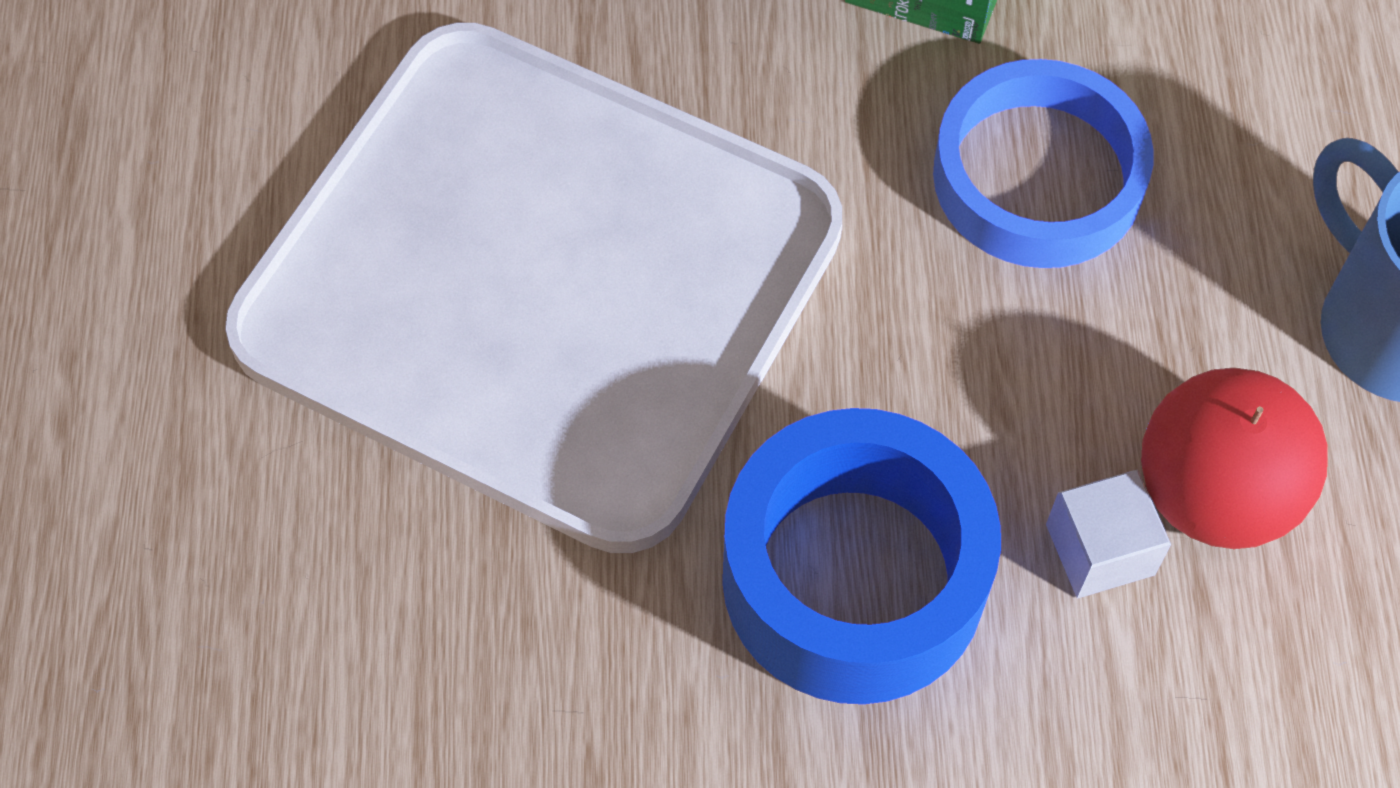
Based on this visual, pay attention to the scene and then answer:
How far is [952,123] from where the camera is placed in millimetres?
944

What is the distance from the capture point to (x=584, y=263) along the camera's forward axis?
3.065 feet

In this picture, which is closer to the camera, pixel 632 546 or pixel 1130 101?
pixel 632 546

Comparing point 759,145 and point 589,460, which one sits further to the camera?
point 759,145

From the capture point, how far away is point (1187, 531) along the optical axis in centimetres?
85.4

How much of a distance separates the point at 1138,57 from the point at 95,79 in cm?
47.5

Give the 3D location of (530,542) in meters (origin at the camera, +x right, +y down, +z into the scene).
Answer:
(-0.069, 0.060, 0.879)

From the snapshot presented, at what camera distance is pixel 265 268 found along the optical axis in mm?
921

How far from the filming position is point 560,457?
2.928 ft

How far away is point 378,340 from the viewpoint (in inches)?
36.08

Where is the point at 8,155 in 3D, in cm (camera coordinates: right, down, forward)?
(-30.7, -10.6, 96.0)

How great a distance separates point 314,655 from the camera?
0.86 m

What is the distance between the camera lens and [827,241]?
930mm

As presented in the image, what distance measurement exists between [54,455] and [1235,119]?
536 mm

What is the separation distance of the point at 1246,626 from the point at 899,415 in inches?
6.46

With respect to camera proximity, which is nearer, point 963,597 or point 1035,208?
point 963,597

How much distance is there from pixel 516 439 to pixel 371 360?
7.3cm
